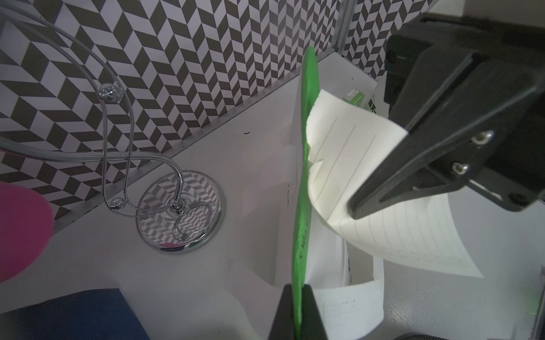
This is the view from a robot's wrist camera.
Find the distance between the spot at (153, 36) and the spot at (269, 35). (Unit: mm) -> 222 mm
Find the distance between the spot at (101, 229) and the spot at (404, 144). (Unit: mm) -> 473 mm
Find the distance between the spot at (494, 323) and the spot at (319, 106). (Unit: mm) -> 485 mm
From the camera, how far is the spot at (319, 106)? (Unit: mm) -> 98 mm
